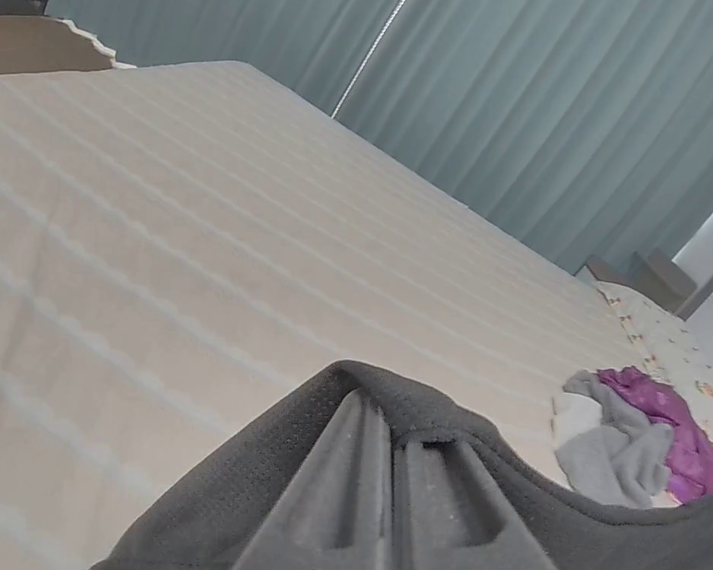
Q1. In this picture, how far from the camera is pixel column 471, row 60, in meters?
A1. The camera is 1.277 m from pixel column 471, row 60.

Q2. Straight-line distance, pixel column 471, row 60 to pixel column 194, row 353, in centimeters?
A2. Roughly 140.6 cm.

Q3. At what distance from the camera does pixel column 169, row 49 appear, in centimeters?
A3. About 145.1 cm.

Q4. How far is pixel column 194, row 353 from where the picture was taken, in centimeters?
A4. Around 37.0 cm.

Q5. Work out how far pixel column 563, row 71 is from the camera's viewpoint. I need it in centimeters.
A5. Maybe 122.7 cm.

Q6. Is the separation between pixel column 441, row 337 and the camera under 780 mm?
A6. yes

